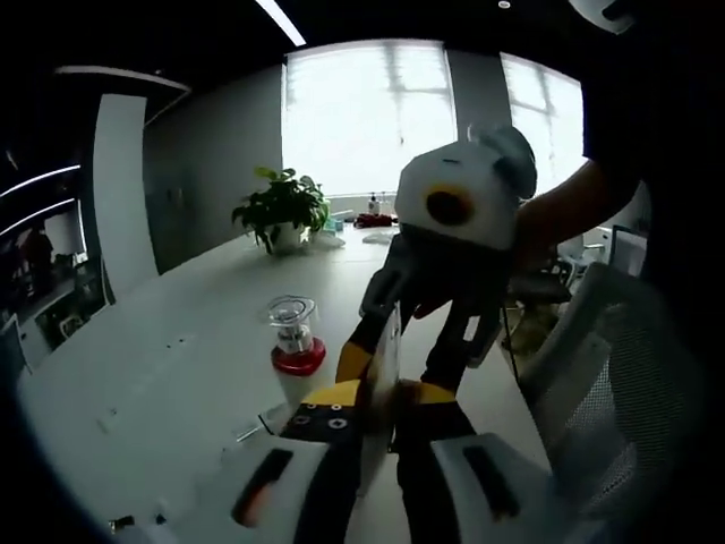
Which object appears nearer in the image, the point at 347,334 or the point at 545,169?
the point at 347,334

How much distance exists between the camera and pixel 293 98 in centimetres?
199.1

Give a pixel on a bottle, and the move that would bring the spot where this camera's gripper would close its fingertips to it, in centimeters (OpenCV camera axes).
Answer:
[295,340], offset (-5.0, 0.0, 4.0)

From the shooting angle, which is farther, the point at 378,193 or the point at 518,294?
the point at 378,193

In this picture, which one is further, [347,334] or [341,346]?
[347,334]

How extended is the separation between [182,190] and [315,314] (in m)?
3.194

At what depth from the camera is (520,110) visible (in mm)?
1729

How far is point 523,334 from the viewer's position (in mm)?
1376

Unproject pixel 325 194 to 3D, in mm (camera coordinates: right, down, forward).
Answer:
(-419, -791, 2330)

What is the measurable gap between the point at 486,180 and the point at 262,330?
1.440 ft

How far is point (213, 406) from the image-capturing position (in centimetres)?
23.6

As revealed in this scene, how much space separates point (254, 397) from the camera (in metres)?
0.263

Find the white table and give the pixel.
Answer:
[169, 374]

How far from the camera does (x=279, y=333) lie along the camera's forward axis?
16.0 cm

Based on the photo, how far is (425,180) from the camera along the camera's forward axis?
0.117m

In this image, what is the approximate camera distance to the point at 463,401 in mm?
247

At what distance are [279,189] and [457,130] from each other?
6.411ft

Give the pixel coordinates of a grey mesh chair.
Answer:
(617, 385)

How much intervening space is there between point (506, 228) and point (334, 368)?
0.292m

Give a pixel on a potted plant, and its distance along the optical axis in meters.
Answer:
(280, 210), 0.819 meters

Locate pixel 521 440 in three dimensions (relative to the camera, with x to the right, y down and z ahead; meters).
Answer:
(0.172, 0.187, 0.172)

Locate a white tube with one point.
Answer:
(382,370)
